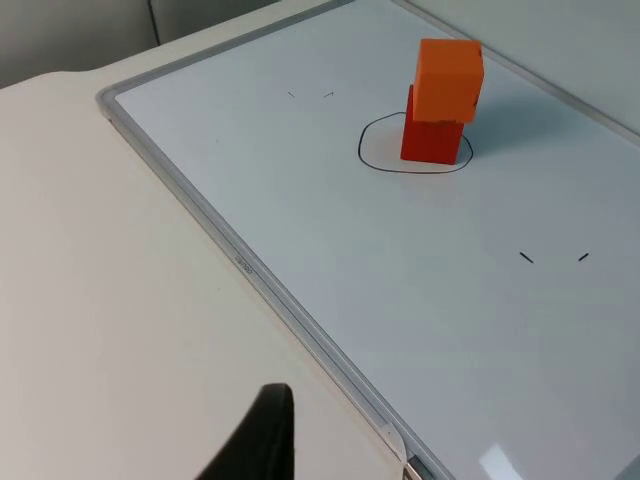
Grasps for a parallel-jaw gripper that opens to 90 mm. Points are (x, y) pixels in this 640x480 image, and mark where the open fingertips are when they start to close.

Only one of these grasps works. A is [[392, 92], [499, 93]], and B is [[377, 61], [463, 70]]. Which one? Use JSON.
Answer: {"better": "A", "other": "finger_hits_object"}

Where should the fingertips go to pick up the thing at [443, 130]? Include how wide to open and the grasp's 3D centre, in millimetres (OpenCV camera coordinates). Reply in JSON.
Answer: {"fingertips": [[394, 88], [498, 88]], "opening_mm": 87, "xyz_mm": [104, -139, 526]}

